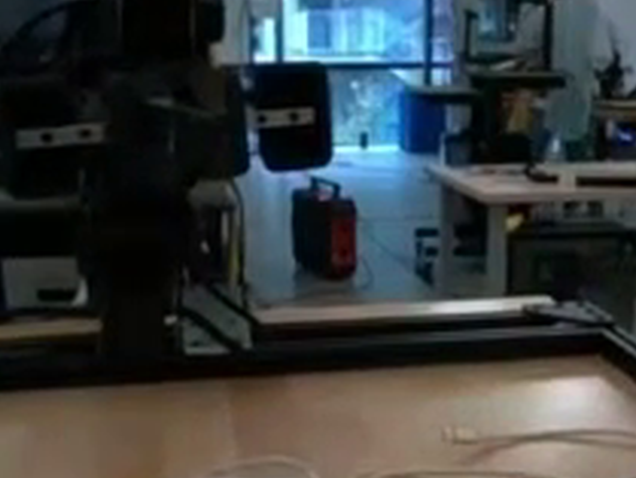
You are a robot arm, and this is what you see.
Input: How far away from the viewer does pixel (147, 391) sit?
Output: roughly 0.70 meters
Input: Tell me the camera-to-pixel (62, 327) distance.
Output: roughly 0.81 meters
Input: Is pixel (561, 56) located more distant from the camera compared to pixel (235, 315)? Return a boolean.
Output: true
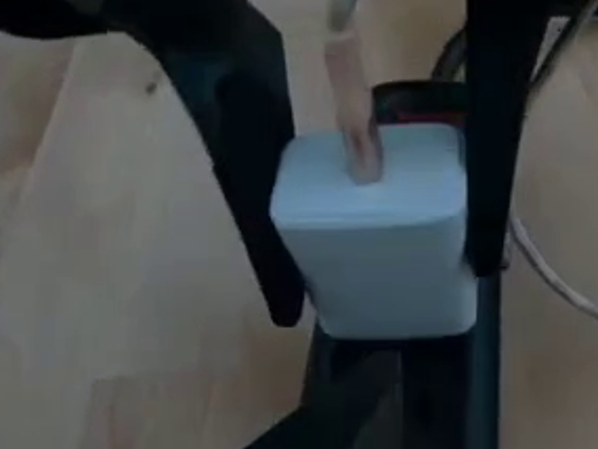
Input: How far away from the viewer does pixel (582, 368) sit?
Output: roughly 0.18 meters
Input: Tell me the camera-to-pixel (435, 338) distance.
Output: roughly 0.17 meters
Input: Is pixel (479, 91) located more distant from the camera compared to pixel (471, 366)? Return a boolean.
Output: false
